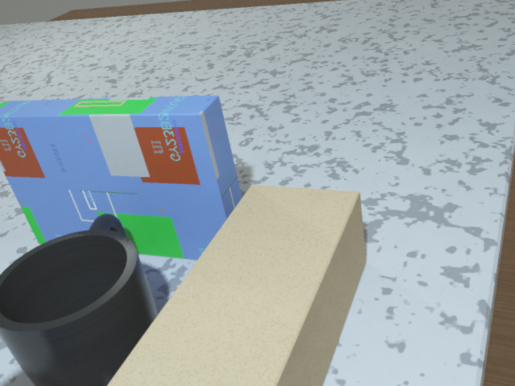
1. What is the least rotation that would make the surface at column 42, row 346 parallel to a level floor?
90 degrees
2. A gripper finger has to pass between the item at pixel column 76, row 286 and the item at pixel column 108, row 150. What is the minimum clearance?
13 millimetres
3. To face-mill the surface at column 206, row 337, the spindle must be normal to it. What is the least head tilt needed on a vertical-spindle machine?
0 degrees
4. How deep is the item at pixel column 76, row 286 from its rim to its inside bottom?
52 millimetres
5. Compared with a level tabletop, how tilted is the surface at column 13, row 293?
90 degrees
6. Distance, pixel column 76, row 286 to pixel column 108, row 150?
80 millimetres
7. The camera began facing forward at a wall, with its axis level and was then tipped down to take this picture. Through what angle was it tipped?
31 degrees
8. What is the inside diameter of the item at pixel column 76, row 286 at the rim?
62 millimetres
